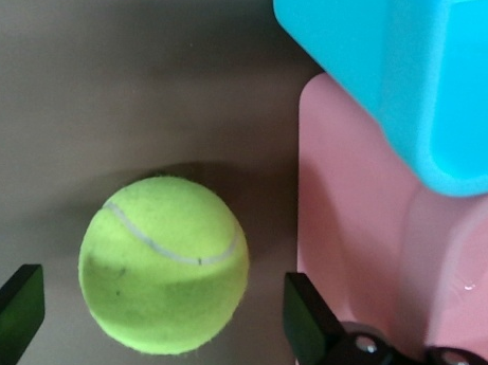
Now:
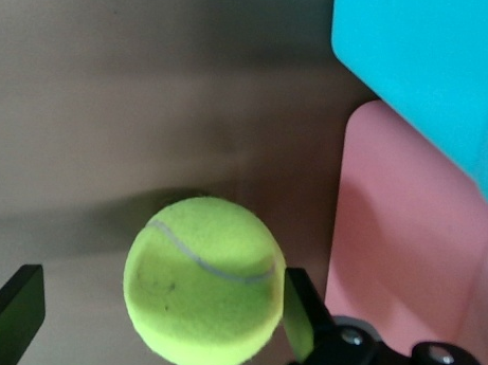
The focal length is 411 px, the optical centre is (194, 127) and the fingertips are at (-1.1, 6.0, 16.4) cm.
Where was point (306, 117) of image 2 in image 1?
[259, 97]
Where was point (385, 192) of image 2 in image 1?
[332, 166]
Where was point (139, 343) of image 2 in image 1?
[98, 330]
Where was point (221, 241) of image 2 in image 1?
[175, 222]
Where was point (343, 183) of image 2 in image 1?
[300, 162]
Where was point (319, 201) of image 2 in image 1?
[283, 184]
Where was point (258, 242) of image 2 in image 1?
[215, 222]
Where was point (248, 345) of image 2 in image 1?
[205, 327]
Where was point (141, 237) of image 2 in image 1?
[94, 221]
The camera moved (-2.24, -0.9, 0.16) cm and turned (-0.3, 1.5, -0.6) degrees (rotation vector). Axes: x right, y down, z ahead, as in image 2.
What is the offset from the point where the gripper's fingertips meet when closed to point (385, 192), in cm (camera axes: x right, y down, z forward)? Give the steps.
In image 1: (332, 166)
Lens distortion: small
With the camera's turn undone = (332, 166) rotated by (0.3, -1.5, 0.6) degrees = (320, 165)
Disparity in x = 320 - 385 = -65 px
Pixels from centre = 320 - 194 = 126 px
Depth = (focal length · move right - pixels from centre · move ahead) / disparity = (411 · (-2.24) - 126 · 0.16) / (-65) = (-920.64 - 20.16) / (-65) = -940.8 / (-65) = 14.5 cm
Right of the camera = (x - centre x) · depth / focal length = (385 - 194) · 14.5 / 411 = 6.7 cm
Down from the camera = (y - centre y) · depth / focal length = (192 - 127) · 14.5 / 411 = 2.3 cm
Offset = (right, down, depth) - fingertips = (6.7, 2.3, 14.5) - (-1.1, 6.0, 16.4) = (7.8, -3.7, -1.9) cm
Between the fingers? no
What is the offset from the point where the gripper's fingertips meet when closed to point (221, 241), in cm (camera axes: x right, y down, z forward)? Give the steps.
In image 1: (175, 222)
Lens distortion: small
With the camera's turn undone = (175, 222) rotated by (0.3, -1.5, 0.6) degrees = (163, 220)
Disparity in x = 163 - 221 = -58 px
Pixels from centre = 163 - 194 = -31 px
Depth = (focal length · move right - pixels from centre · move ahead) / disparity = (411 · (-2.24) - (-31) · 0.16) / (-58) = (-920.64 - (-4.96)) / (-58) = -915.68 / (-58) = 15.8 cm
Right of the camera = (x - centre x) · depth / focal length = (221 - 194) · 15.8 / 411 = 1.0 cm
Down from the camera = (y - centre y) · depth / focal length = (241 - 127) · 15.8 / 411 = 4.4 cm
Offset = (right, down, depth) - fingertips = (1.0, 4.4, 15.8) - (-1.1, 6.0, 16.4) = (2.1, -1.6, -0.6) cm
Between the fingers? maybe
